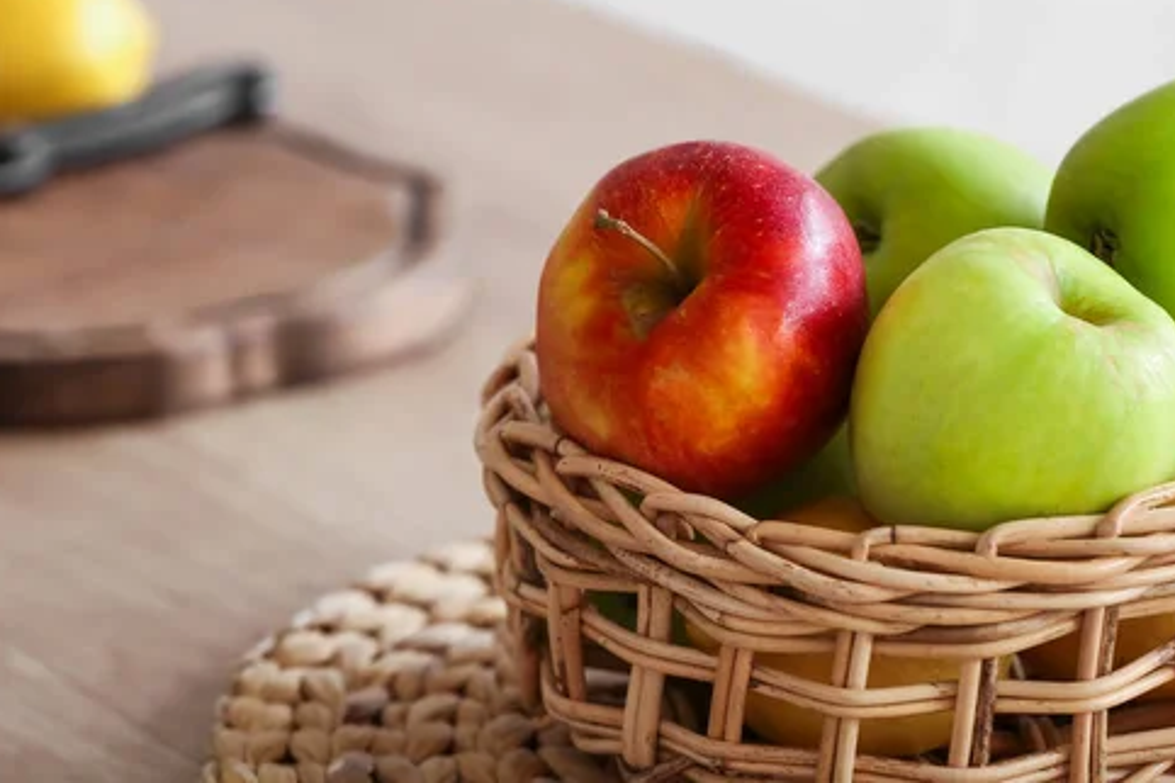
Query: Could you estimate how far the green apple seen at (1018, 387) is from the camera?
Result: 0.648 meters
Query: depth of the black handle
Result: 1.113 meters
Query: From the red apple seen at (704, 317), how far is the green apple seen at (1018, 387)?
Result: 0.068 meters
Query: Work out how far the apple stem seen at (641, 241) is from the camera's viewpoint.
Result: 0.678 meters
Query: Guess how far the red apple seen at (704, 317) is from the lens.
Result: 0.668 meters
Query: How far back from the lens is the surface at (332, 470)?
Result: 0.932 meters
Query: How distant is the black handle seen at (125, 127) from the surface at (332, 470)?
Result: 0.230 meters
